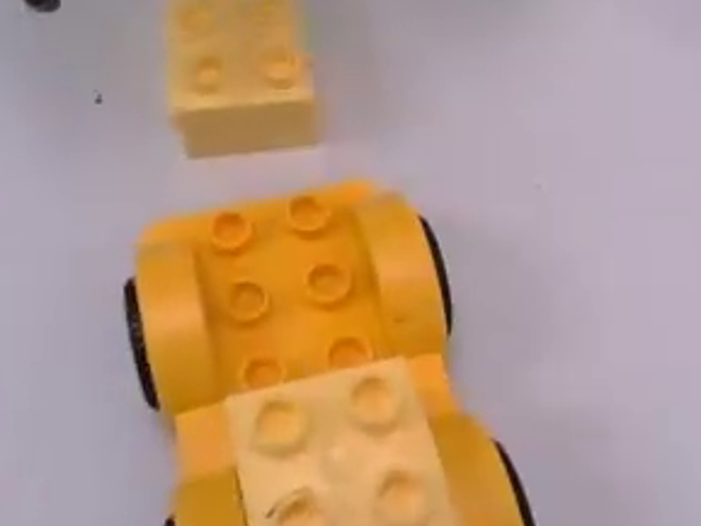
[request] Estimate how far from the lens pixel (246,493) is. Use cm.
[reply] Somewhere near 14.8 centimeters.
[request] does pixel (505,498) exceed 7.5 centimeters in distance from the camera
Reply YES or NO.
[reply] YES
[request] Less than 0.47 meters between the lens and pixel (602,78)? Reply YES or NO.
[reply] YES
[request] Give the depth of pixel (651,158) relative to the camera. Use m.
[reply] About 0.226 meters.
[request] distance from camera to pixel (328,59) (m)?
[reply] Close to 0.239 meters.
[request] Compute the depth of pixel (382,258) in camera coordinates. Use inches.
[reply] It's about 7.0 inches away.
